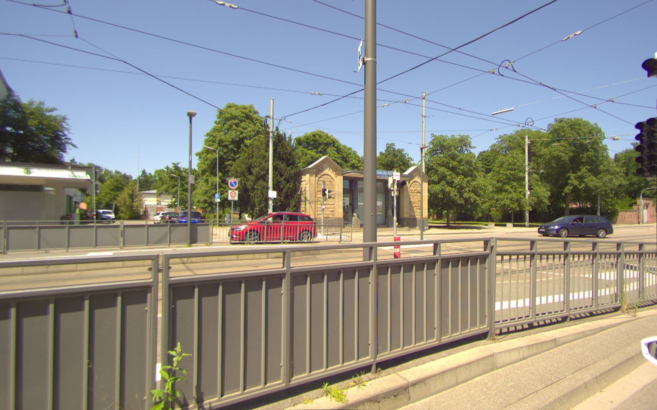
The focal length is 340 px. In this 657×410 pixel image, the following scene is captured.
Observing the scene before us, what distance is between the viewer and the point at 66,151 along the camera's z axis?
26.7m

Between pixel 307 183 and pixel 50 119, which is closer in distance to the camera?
pixel 307 183

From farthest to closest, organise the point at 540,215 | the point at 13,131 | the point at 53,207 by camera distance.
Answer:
the point at 540,215
the point at 13,131
the point at 53,207

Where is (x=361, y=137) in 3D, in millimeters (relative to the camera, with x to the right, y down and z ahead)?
(242, -537, 2685)

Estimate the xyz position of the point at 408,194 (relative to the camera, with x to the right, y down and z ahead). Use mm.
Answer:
(6725, -1083, 29155)

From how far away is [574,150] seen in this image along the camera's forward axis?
46.0m

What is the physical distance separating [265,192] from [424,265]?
15.8 m

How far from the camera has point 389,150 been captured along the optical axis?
135 feet

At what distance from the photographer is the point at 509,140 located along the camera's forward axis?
5123 cm

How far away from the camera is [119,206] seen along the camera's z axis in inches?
2479

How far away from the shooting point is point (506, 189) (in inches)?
1564

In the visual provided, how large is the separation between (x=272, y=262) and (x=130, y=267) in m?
3.64

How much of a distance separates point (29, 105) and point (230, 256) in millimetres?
25429

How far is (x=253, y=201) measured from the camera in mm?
23729

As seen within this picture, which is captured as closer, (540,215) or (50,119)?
(50,119)

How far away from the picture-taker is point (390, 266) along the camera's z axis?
932 cm

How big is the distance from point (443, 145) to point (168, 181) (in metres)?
48.3

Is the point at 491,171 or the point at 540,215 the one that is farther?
the point at 540,215

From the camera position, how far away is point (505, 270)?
8.36m

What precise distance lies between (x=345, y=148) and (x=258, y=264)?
3892 cm

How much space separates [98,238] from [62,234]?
93 centimetres

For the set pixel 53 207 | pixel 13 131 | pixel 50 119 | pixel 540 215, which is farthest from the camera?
pixel 540 215

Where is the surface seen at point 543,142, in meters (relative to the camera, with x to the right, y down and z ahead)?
(29.52, -8.71, 46.85)
